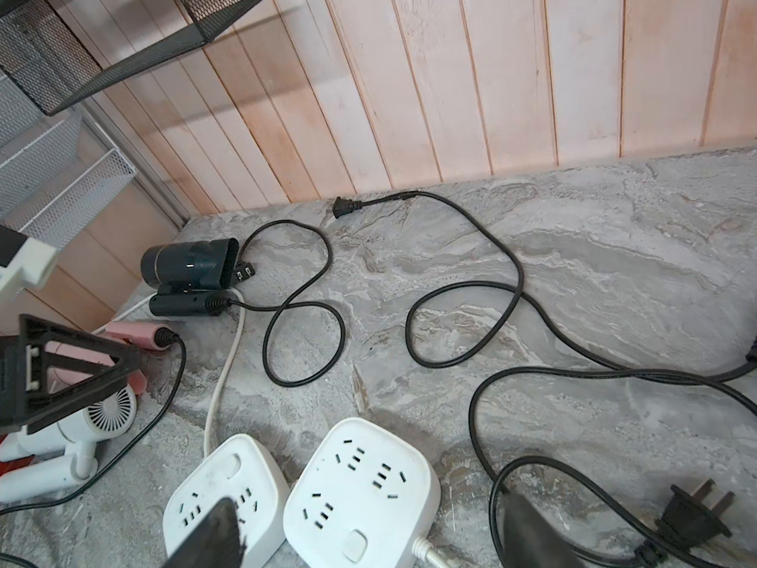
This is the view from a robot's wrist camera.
From the gripper camera's point of view, where exactly is the black plug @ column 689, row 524? Please answer with x, y, z in m using the axes x right, y down, z forward. Answer: [0.173, 0.118, 0.218]
What are the components, in m, of the vector that starts at the fingertips and ends at the white square power strip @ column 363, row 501? Use camera axes x right, y down, z forward. Answer: [-0.008, 0.088, 0.187]
